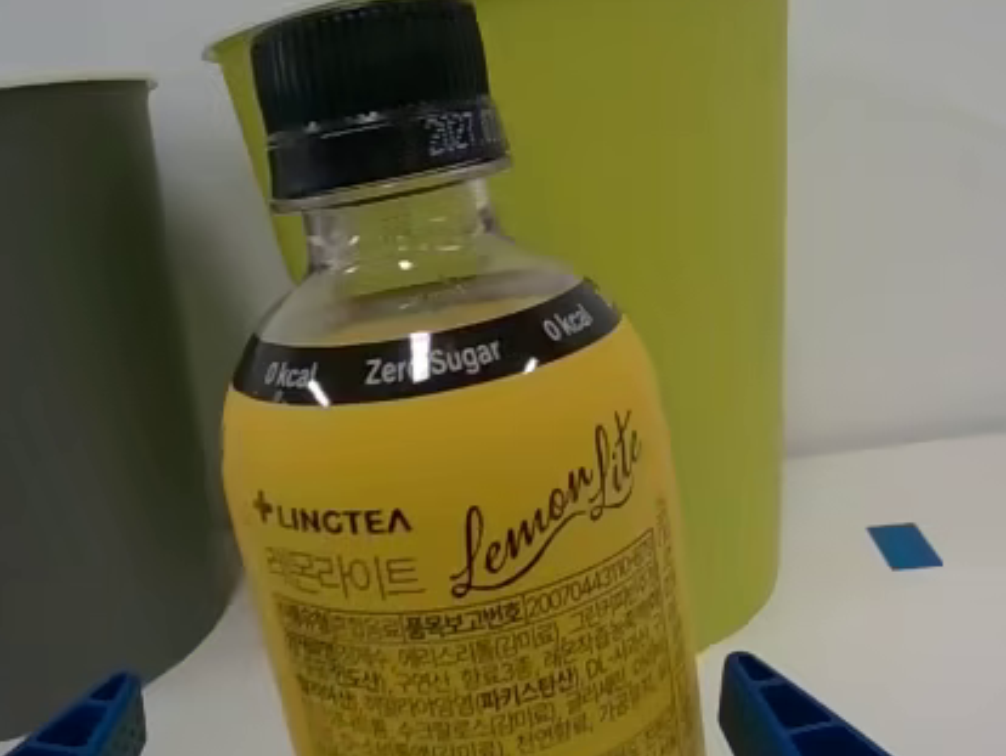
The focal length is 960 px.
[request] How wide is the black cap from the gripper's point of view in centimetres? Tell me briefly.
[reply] Roughly 2.8cm.
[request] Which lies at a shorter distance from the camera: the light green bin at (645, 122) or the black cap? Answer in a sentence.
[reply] The black cap is closest.
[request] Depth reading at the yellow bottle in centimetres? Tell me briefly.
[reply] Close to 11.0cm.
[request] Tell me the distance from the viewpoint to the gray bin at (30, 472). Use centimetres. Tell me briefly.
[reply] Estimated at 33.6cm.
